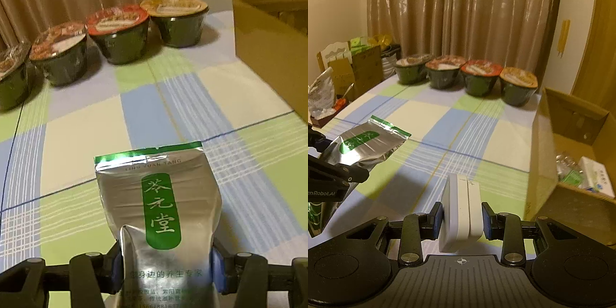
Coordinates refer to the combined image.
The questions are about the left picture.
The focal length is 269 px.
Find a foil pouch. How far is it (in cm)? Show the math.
Location: (162, 208)
Edge pixels: (119, 242), (217, 224)
Span in pixels = √((217 − 119)² + (242 − 224)²) = 100 px
Physical span ≈ 5.4 cm
Distance = focal length × physical span ÷ span in pixels = 269 × 5.4 ÷ 100 = 14.5 cm
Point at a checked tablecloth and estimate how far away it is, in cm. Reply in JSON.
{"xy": [74, 136], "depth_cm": 41.4}
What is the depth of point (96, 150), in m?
0.386
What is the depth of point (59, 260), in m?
0.284
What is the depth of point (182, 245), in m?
0.132
